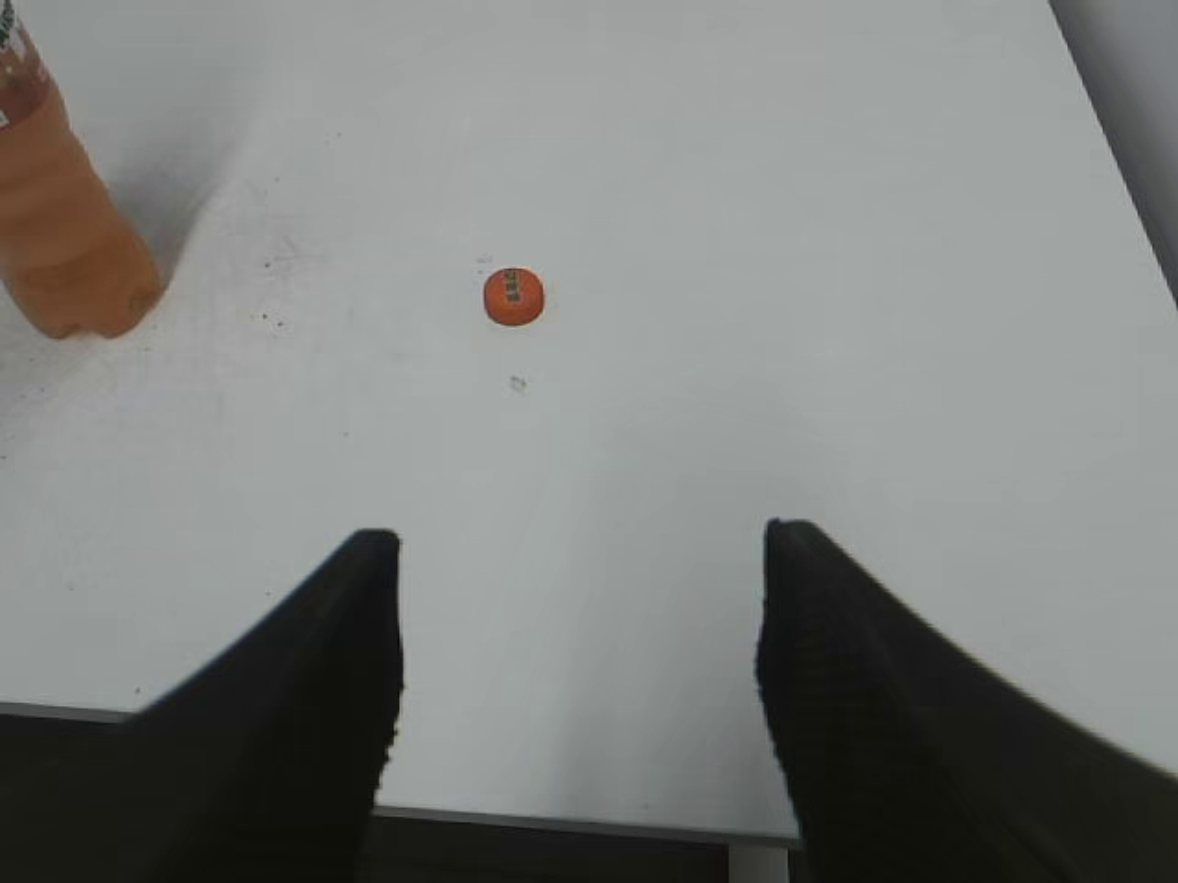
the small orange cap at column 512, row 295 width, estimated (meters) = 0.028
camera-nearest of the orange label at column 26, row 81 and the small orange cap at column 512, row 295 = orange label
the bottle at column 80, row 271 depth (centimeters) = 40.5
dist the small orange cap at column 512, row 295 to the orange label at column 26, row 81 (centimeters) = 21.0
